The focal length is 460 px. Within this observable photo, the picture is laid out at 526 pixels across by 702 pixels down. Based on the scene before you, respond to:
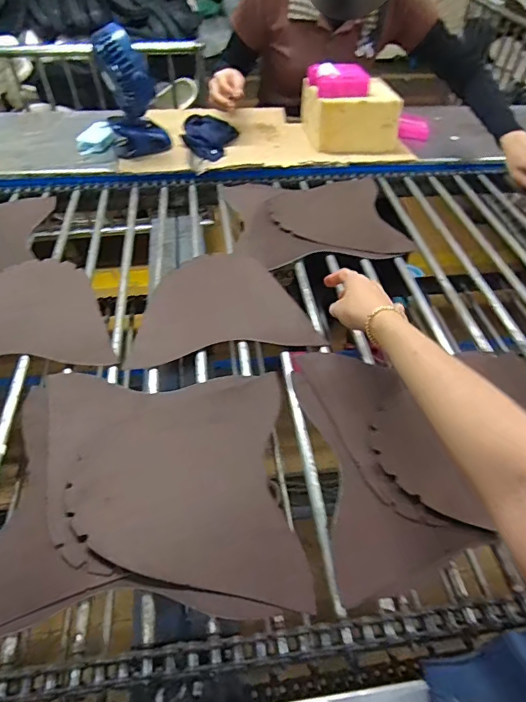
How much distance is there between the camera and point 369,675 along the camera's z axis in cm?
63.0

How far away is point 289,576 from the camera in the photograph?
0.425m

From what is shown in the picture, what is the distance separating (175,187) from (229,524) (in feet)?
2.293

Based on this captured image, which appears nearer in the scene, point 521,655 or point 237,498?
point 521,655

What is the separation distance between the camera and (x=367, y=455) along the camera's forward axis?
512 mm

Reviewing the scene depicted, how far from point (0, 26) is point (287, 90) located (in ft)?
3.117

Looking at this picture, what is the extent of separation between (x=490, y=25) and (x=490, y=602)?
7.682 ft

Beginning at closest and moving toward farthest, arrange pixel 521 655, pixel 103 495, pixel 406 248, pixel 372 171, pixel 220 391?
1. pixel 521 655
2. pixel 103 495
3. pixel 220 391
4. pixel 406 248
5. pixel 372 171

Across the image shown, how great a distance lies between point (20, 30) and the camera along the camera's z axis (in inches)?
52.42

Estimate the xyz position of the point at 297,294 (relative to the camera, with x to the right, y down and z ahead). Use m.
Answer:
(0.056, -0.091, 0.727)

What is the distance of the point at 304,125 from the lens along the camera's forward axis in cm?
106.4

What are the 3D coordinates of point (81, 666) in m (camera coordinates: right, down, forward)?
(-0.152, 0.263, 0.380)

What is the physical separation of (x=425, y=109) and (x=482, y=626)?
114.8 centimetres

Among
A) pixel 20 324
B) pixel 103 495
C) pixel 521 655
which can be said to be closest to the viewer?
pixel 521 655

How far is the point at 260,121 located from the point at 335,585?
3.190 feet

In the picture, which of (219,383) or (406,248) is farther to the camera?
(406,248)

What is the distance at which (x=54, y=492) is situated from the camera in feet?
1.542

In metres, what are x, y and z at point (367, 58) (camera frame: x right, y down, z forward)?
(0.251, -0.702, 1.093)

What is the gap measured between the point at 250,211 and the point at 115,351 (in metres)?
0.389

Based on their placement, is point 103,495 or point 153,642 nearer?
point 153,642

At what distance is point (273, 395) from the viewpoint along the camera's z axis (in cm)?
56.0

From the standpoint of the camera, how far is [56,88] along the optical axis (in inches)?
53.84

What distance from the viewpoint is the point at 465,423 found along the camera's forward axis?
34.7 cm
